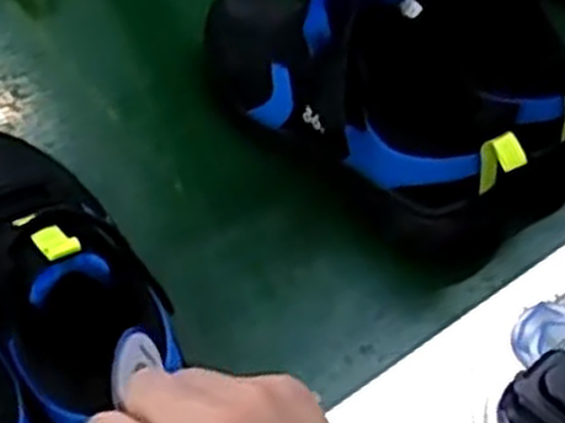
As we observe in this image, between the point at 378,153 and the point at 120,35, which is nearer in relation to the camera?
the point at 378,153

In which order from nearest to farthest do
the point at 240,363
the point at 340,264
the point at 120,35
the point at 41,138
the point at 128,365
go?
the point at 128,365, the point at 240,363, the point at 340,264, the point at 41,138, the point at 120,35

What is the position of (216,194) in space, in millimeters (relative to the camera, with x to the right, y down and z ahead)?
(-47, -12, 675)

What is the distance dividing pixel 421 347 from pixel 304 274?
0.298 ft

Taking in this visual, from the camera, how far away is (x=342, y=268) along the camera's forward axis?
63.0 centimetres

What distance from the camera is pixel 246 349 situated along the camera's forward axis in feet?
1.887

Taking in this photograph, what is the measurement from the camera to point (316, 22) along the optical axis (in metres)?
0.590

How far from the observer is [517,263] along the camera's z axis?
0.648 meters

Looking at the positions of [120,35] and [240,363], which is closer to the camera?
[240,363]

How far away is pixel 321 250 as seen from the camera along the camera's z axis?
640 mm

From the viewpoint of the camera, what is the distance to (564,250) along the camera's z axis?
0.651m

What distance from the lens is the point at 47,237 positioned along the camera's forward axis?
1.617 ft

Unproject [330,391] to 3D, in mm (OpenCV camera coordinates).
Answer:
(29, 108, 568)

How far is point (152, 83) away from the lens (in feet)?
2.433

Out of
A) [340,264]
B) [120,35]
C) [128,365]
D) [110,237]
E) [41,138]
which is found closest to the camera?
[128,365]

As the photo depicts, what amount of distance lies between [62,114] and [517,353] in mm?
374

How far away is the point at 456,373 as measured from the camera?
0.562 metres

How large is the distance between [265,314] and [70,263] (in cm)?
16.3

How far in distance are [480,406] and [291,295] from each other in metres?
0.141

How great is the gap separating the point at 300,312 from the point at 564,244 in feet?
0.638

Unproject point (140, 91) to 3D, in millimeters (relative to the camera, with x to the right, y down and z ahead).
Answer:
(-110, -93, 736)

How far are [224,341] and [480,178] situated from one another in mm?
186

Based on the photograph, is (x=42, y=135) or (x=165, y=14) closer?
(x=42, y=135)
